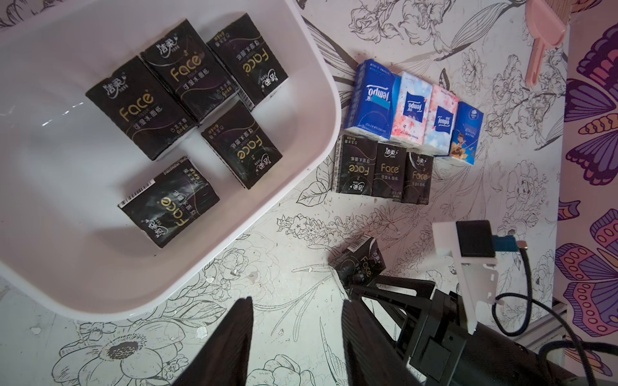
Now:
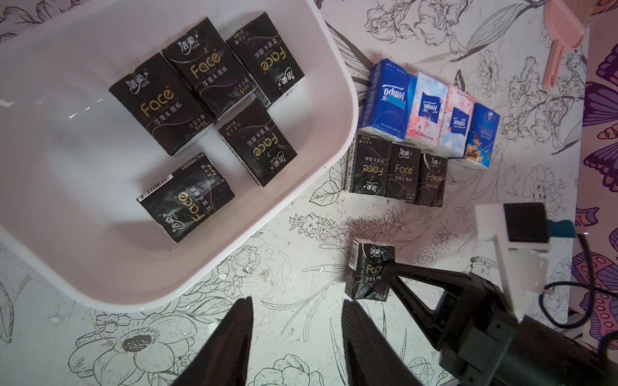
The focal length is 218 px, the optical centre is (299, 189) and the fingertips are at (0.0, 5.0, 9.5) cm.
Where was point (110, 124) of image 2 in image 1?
[88, 129]
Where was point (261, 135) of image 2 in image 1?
[245, 138]
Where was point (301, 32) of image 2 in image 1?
[283, 33]
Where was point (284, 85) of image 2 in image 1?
[267, 87]
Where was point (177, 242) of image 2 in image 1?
[161, 247]
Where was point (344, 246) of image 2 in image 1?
[332, 245]
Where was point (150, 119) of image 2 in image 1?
[130, 123]
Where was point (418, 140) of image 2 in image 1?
[403, 139]
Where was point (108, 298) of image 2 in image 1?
[92, 308]
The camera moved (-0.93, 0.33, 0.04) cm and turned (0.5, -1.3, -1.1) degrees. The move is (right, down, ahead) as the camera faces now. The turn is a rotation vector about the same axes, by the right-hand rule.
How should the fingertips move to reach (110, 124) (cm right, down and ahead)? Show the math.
Match in image 1: (88, 129)
Lens distortion: small
With the camera's turn undone = (88, 129) rotated by (-0.5, 1.3, 1.1) degrees = (99, 128)
Parallax in x = 99 - 110 = -11 px
Pixels from centre = 99 - 299 = -200 px
Depth = (focal length * move right - pixels from centre * move ahead) / parallax = (218 * (-0.93) - (-200) * 0.04) / (-11) = (-202.74 - (-8)) / (-11) = -194.74 / (-11) = 17.7 cm
Right of the camera: about -15.4 cm
Down from the camera: about -5.0 cm
From the fingertips = (right, down, depth) - fingertips = (-15.4, -5.0, 17.7) - (0.0, 5.0, 9.5) = (-15.4, -10.0, 8.2) cm
Would the fingertips close on that exact spot? no
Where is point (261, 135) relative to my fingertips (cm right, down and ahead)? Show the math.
Match in image 1: (245, 138)
Lens distortion: small
With the camera's turn undone = (245, 138) rotated by (-0.5, 1.3, 1.1) degrees = (251, 139)
Parallax in x = 251 - 261 = -10 px
Pixels from centre = 251 - 299 = -48 px
Depth = (focal length * move right - pixels from centre * move ahead) / parallax = (218 * (-0.93) - (-48) * 0.04) / (-10) = (-202.74 - (-1.92)) / (-10) = -200.82 / (-10) = 20.1 cm
Right of the camera: about -3.4 cm
Down from the camera: about -4.7 cm
From the fingertips = (right, down, depth) - fingertips = (-3.4, -4.7, 20.1) - (0.0, 5.0, 9.5) = (-3.4, -9.7, 10.6) cm
Would the fingertips close on that exact spot? no
